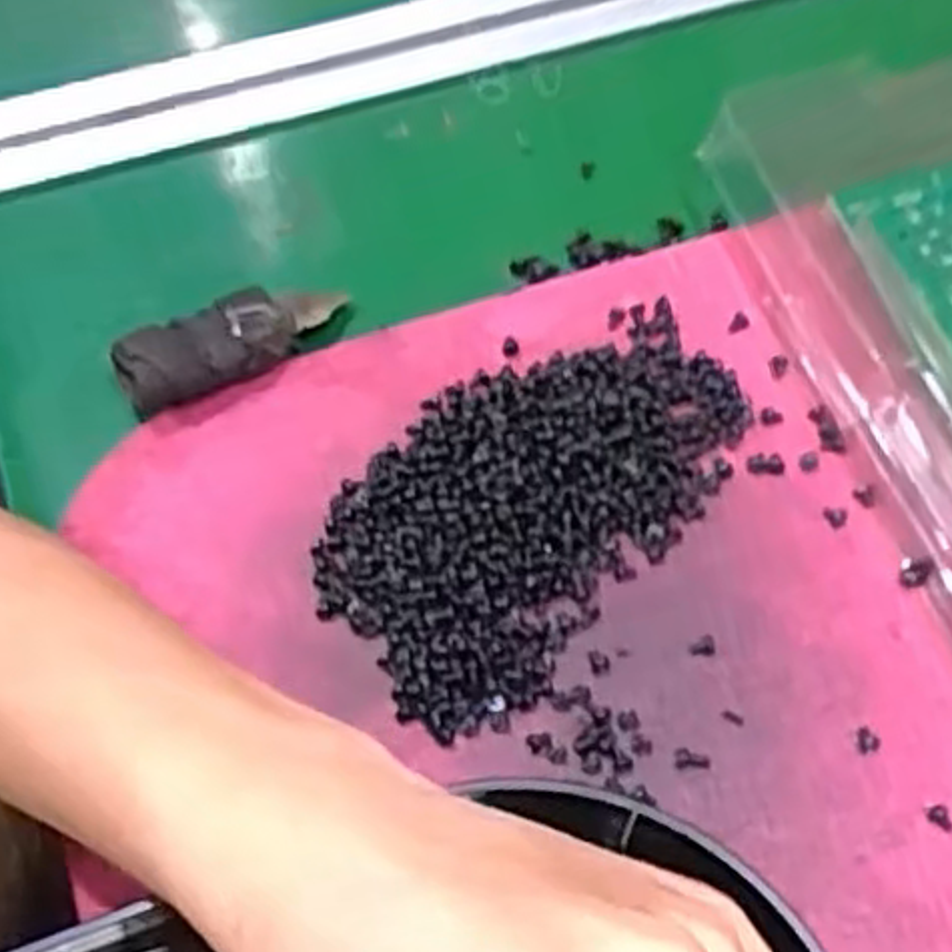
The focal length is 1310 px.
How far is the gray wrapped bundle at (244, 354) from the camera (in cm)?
38.5
